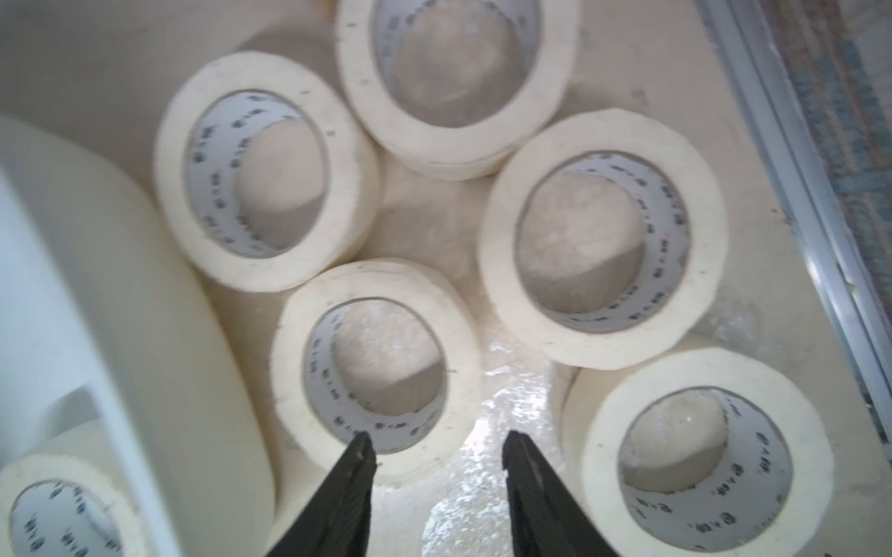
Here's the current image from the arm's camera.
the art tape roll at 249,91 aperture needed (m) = 0.117
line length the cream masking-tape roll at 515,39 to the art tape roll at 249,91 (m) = 0.149
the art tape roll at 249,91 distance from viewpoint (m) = 0.162
